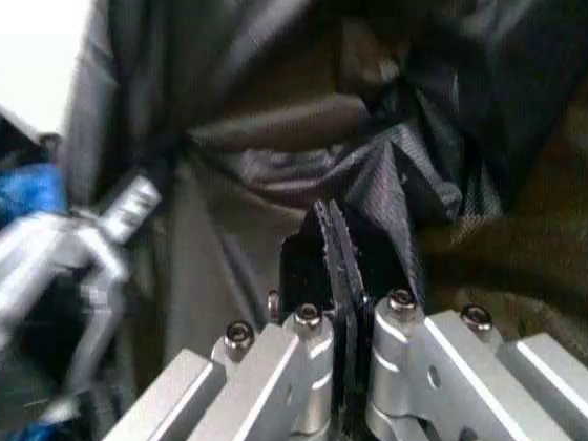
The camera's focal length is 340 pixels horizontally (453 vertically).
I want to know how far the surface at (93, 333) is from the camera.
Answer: 146mm
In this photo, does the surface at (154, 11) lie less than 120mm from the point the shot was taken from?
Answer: No
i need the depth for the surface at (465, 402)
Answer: 68mm
